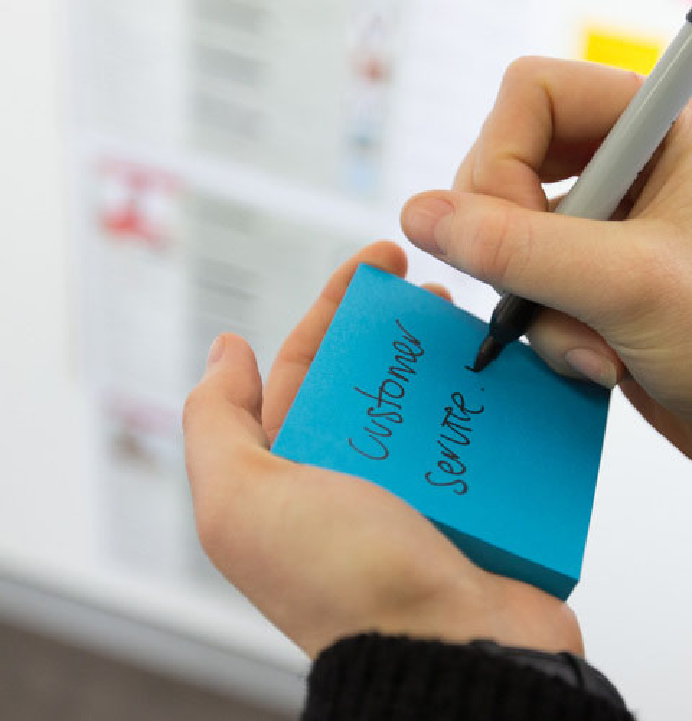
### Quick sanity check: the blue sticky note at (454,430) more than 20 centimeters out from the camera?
Yes

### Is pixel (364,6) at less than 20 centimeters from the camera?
No

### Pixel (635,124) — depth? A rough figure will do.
30 centimeters or so.

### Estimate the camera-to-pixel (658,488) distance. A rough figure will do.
Approximately 40 centimeters.

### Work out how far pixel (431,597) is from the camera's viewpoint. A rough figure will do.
Pixel (431,597) sits about 27 centimeters away.

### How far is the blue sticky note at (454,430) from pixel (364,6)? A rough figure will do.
It comes to 14 centimeters.

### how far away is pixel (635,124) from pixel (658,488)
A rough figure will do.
Approximately 14 centimeters.

